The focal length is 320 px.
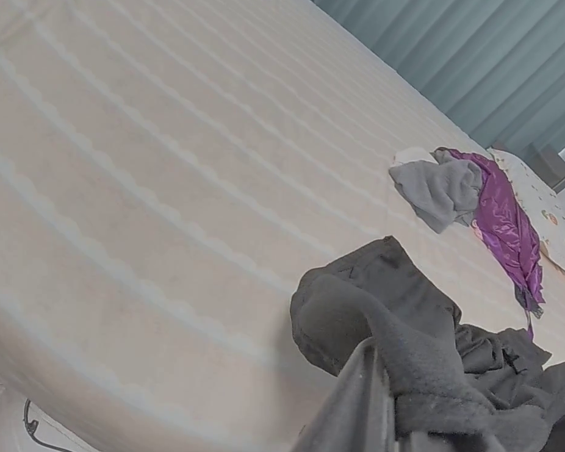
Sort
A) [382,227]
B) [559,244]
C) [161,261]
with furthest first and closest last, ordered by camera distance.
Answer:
[559,244]
[382,227]
[161,261]

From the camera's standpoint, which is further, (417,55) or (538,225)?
(417,55)

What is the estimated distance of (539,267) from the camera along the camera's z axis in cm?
59.8

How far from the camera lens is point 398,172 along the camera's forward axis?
0.573 m

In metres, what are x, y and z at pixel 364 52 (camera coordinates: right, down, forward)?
(0.296, -0.700, 1.135)

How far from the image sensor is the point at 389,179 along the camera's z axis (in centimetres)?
57.6

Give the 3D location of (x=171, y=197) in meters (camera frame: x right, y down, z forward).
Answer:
(-0.113, -0.027, 0.331)

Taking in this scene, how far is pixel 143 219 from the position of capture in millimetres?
303

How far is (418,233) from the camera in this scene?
51.3cm

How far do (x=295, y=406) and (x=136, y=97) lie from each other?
1.226 ft

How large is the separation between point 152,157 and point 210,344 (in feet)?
0.651

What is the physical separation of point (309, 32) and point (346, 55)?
5.89 inches

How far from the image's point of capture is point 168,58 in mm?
449

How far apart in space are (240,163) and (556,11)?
1.755 meters

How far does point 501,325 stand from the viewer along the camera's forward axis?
464mm

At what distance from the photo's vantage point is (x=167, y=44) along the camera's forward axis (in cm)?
46.7

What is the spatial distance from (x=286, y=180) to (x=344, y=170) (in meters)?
0.130

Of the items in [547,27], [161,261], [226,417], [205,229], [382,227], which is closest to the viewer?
[226,417]

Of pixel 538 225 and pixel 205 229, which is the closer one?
pixel 205 229

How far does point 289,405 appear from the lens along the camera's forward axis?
262 millimetres

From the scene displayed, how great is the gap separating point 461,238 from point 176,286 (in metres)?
0.549

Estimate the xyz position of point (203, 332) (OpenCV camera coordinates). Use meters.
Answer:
(-0.068, 0.087, 0.272)

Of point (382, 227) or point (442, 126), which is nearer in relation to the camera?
point (382, 227)
